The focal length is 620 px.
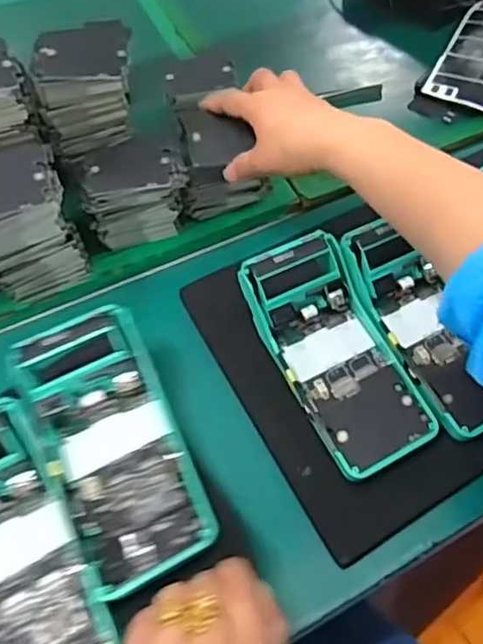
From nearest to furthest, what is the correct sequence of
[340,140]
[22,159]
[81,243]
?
[340,140]
[22,159]
[81,243]

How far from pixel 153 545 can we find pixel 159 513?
2.0 centimetres

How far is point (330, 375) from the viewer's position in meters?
0.455

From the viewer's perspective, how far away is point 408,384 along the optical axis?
0.436 m

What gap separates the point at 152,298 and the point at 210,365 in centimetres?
8.6

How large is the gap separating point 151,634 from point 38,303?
28.5 centimetres

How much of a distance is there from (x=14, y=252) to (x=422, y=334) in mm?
310

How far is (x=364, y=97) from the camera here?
2.061 feet

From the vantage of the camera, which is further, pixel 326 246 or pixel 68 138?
pixel 68 138

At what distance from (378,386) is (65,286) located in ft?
0.869

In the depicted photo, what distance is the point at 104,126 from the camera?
21.17 inches

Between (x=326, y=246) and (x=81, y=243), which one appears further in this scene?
(x=81, y=243)

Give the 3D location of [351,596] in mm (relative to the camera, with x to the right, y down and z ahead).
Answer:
(71, 168, 398)

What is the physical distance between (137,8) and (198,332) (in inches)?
19.07

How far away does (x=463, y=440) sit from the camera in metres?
0.411

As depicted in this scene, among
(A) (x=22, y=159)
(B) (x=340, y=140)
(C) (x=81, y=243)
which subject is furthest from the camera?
(C) (x=81, y=243)

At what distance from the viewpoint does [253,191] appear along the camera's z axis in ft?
1.739

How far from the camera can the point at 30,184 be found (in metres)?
0.441

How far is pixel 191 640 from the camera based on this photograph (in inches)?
12.62

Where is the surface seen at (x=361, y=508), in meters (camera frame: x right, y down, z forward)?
(0.081, 0.120, 0.411)

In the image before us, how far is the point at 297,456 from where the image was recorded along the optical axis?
1.430 feet

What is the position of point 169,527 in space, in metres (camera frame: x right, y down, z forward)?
(-0.040, 0.121, 0.399)
